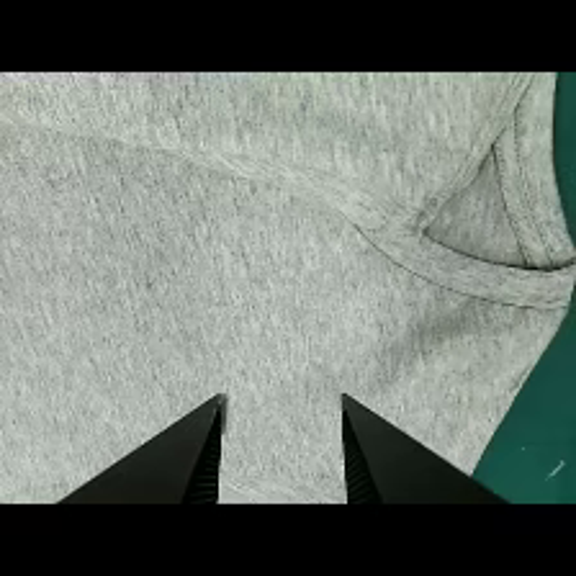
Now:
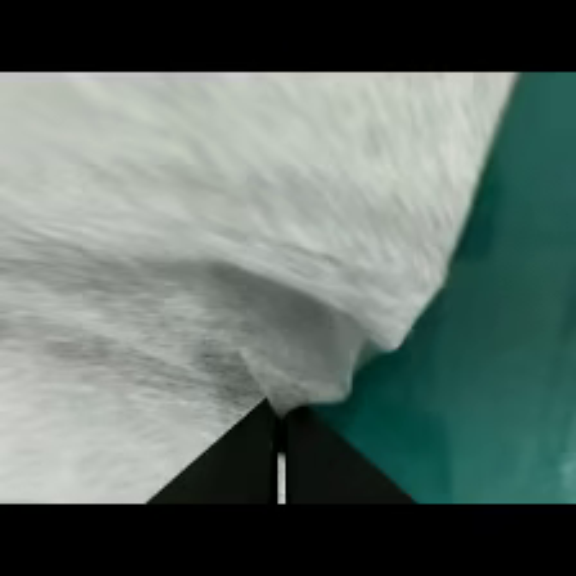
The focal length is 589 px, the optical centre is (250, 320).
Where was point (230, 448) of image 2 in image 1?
on the gripper
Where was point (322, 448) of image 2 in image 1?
on the gripper
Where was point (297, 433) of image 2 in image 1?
on the gripper
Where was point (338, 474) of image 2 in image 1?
on the gripper
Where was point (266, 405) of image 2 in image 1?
on the gripper
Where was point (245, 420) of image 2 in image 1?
on the gripper
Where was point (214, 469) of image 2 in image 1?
on the gripper
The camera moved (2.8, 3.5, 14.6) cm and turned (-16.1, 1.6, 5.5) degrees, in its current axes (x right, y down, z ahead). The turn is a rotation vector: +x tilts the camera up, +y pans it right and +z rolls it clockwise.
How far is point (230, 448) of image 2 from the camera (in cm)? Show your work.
In image 1: it moves with the camera, so can't triangulate
Depth by eye: about 12.9 cm
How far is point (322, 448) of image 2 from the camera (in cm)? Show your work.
In image 1: it moves with the camera, so can't triangulate
Depth by eye: about 12.8 cm
